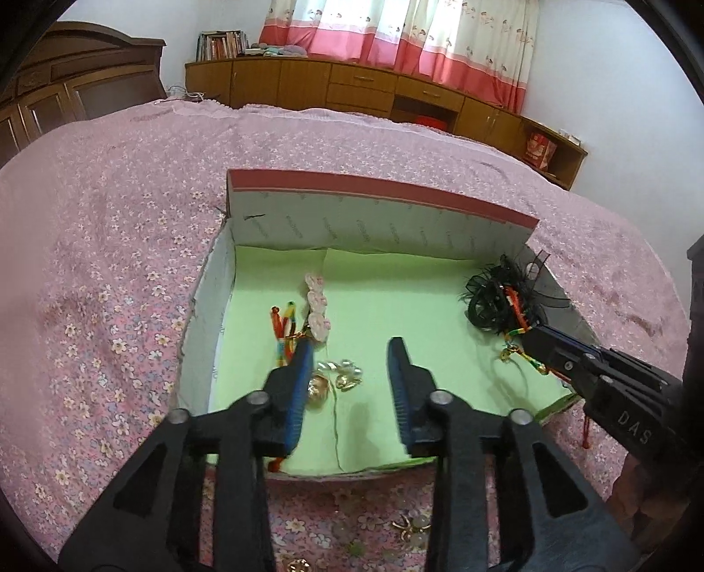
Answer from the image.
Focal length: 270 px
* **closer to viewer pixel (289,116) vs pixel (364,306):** pixel (364,306)
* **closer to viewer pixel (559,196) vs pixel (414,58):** pixel (559,196)
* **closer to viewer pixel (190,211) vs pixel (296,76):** pixel (190,211)
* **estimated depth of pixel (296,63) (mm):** 1409
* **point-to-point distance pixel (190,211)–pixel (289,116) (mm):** 709
